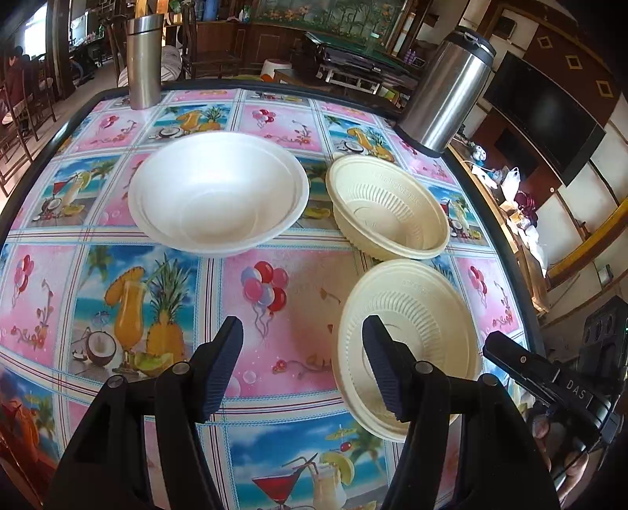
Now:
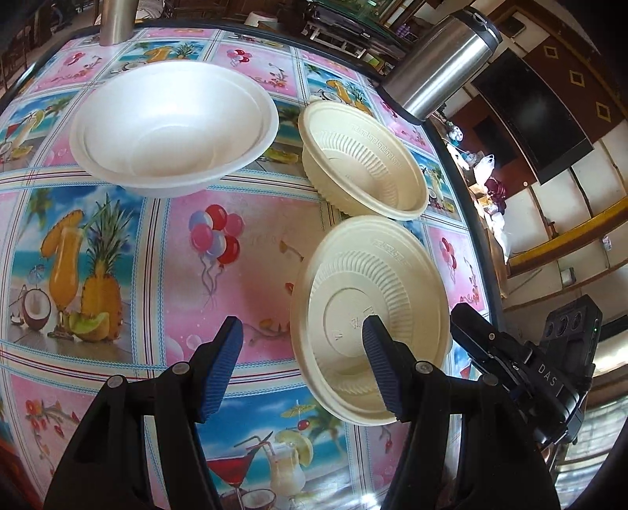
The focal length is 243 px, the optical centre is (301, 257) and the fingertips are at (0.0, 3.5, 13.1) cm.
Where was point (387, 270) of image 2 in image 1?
[418, 305]
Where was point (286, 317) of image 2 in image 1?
[329, 353]
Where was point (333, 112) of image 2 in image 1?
[356, 165]
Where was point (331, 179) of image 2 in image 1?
[359, 231]
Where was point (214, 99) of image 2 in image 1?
[249, 168]
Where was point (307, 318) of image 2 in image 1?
[345, 352]
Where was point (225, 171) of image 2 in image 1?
[268, 236]
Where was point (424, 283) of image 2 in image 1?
[452, 314]
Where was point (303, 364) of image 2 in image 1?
[344, 391]
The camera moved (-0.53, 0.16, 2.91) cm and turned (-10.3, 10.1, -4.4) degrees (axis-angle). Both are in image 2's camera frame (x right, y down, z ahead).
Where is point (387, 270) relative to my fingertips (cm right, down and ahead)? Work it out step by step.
In image 1: (418, 305)
Lens distortion: too large to triangulate
Depth by eye ≈ 20.1 cm
Right of the camera ≈ 7.5 cm
Down from the camera ≈ 1.1 cm
From the fingertips = (right, down, depth) − fingertips = (7.5, 1.1, 20.1) − (0.0, 3.5, 13.1) = (7.5, -2.4, 7.0) cm
Between the fingers? no
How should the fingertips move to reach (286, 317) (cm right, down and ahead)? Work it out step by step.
In image 1: (329, 353)
Lens distortion: too large to triangulate
Depth by eye ≈ 16.5 cm
Right of the camera = (x − centre x) × depth ÷ focal length = (286 − 301) × 16.5 ÷ 243 = -1.0 cm
Down from the camera = (y − centre y) × depth ÷ focal length = (317 − 257) × 16.5 ÷ 243 = 4.1 cm
From the fingertips = (right, down, depth) − fingertips = (-1.0, 4.1, 16.5) − (0.0, 3.5, 13.1) = (-1.0, 0.6, 3.4) cm
Between the fingers? no
